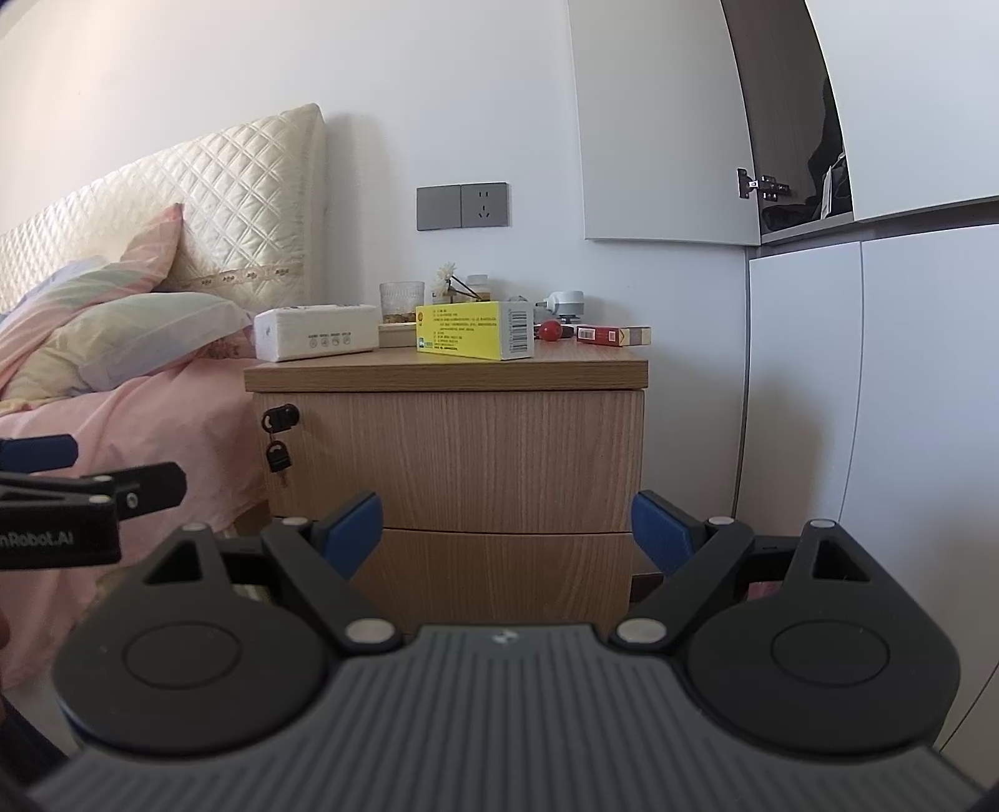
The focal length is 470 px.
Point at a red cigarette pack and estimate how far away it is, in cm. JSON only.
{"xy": [611, 336], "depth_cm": 53.4}
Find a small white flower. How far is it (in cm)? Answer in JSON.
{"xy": [446, 275], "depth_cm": 75.4}
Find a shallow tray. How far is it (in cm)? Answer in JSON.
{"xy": [397, 335], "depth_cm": 60.7}
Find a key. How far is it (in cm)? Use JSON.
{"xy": [278, 460], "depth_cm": 42.9}
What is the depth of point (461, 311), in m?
0.45
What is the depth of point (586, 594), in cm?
44.8
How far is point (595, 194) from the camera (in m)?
0.79
